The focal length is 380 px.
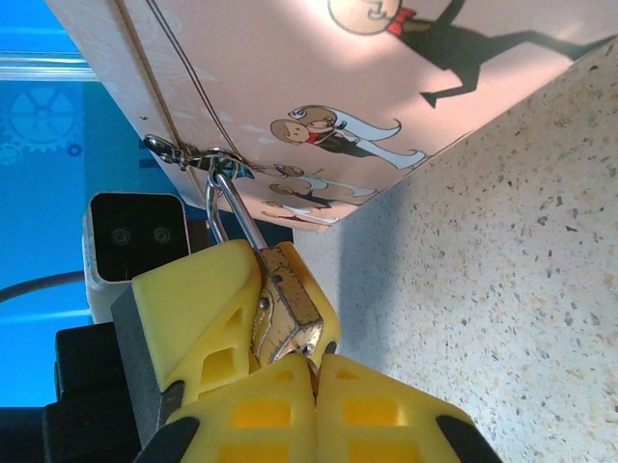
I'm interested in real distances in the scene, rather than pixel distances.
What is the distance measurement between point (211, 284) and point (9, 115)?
91.5 centimetres

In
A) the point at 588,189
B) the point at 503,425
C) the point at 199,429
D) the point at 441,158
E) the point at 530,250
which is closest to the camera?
the point at 199,429

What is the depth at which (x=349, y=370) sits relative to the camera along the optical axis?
0.266ft

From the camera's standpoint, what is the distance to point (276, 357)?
0.095 meters

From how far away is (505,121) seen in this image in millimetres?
147

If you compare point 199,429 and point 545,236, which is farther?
point 545,236

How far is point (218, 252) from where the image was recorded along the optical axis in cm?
10.2

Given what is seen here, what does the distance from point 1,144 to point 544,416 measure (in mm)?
962

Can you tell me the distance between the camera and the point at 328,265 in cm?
46.3

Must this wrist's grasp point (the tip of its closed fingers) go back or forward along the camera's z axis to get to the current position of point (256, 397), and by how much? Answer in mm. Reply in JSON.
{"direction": "back", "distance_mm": 21}

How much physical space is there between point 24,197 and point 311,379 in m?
0.877

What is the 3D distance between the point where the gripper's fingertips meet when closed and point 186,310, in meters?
0.037

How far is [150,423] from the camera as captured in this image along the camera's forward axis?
0.103 meters

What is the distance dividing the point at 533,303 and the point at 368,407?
98 mm

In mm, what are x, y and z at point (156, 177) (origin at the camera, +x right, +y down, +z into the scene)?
(-321, -122, 788)

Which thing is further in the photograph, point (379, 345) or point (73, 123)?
point (73, 123)

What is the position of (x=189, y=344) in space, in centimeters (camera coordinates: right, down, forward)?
(-3.0, 2.7, 9.4)

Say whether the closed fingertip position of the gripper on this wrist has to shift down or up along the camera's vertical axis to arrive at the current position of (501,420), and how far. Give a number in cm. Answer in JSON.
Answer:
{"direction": "down", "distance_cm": 4.5}

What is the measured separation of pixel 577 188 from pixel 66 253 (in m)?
0.839

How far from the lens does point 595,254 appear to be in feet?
0.371

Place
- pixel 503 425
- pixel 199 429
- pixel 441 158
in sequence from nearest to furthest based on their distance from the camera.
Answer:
1. pixel 199 429
2. pixel 503 425
3. pixel 441 158

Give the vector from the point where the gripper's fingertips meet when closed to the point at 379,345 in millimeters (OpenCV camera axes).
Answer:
(54, 54, 210)

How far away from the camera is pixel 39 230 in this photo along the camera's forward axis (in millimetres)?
735

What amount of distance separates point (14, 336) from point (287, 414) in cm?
85.6

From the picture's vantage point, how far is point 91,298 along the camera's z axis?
170mm

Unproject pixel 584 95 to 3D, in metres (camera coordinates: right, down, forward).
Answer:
(0.083, -0.042, 0.113)

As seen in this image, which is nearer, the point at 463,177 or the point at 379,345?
the point at 463,177
